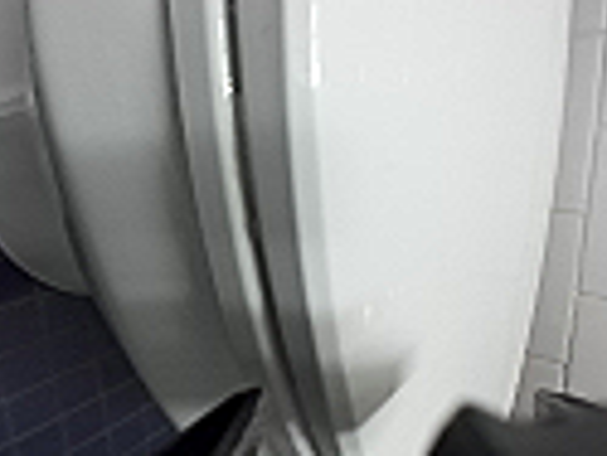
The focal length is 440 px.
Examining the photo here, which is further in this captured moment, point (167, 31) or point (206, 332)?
point (206, 332)

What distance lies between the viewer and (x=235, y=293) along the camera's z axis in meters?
0.129

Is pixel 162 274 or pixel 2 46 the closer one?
pixel 162 274

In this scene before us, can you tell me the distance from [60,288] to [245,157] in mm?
478

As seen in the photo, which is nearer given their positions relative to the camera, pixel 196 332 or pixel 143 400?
pixel 196 332

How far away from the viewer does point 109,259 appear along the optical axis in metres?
0.154

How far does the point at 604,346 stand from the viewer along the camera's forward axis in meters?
0.415

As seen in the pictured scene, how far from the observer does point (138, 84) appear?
0.414ft

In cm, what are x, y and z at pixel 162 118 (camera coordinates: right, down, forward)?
(-4.0, -3.1, 12.7)

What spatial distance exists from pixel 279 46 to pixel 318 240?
0.050 metres

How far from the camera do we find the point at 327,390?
134 mm

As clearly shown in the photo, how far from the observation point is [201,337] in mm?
153

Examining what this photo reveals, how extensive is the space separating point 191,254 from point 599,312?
0.433m

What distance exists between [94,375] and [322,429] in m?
0.516

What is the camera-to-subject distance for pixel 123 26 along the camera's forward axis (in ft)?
0.403

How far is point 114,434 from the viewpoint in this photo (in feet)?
1.923

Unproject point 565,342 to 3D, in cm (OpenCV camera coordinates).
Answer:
(27.2, 11.8, 43.7)

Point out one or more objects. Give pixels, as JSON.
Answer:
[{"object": "lid", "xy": [439, 181]}]
